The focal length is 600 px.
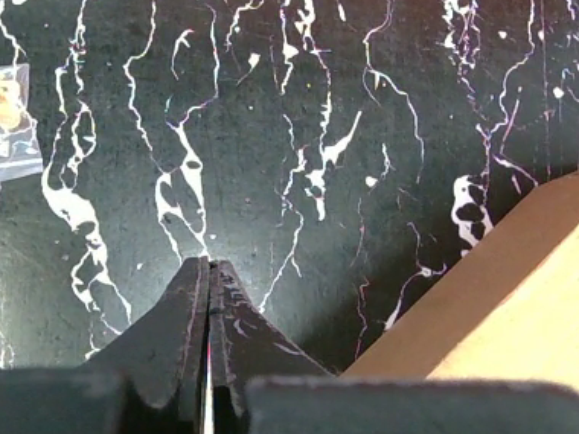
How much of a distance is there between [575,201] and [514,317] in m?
0.073

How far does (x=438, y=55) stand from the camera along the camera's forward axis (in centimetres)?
34.8

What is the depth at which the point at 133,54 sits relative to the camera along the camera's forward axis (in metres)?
0.291

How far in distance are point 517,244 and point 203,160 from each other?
15.3cm

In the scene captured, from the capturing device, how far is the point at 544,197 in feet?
1.059

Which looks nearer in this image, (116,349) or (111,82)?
(116,349)

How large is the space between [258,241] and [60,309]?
0.103m

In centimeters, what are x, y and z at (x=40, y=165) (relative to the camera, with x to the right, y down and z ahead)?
(-11.9, -2.5, 27.1)

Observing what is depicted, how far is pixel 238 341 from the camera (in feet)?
0.299

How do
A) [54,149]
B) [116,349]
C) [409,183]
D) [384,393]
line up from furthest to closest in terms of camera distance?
[409,183]
[54,149]
[116,349]
[384,393]

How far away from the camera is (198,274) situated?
0.128 m

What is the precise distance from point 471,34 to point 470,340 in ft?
0.661

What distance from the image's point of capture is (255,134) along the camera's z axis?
1.013ft

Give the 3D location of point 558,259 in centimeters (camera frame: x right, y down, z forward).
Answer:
(10.2, 1.6, 24.1)

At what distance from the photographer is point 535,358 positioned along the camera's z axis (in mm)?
231

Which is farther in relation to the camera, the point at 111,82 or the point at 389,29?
the point at 389,29

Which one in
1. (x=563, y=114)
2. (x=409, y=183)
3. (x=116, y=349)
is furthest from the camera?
(x=563, y=114)

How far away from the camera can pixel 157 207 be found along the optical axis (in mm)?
289

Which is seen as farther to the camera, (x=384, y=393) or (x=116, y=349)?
(x=116, y=349)

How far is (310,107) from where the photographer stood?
0.320 meters

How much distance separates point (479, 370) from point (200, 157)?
0.159m

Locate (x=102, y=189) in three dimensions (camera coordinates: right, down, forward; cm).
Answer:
(-9.1, -1.3, 28.1)

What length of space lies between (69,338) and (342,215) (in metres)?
0.151
